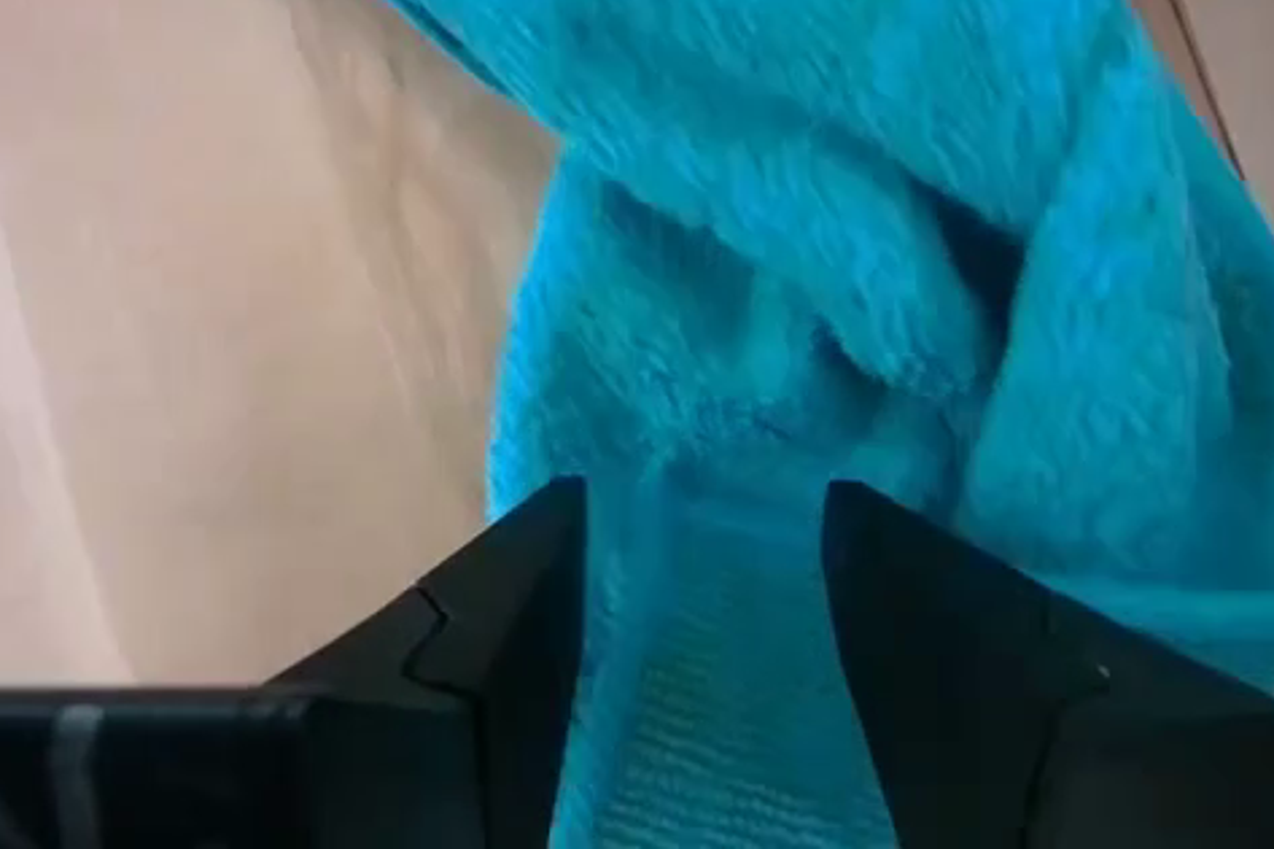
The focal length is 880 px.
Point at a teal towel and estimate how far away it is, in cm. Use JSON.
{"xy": [909, 273], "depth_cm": 9.8}
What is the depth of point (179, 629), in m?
0.122
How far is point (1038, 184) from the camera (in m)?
0.095
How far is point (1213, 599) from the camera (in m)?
0.107
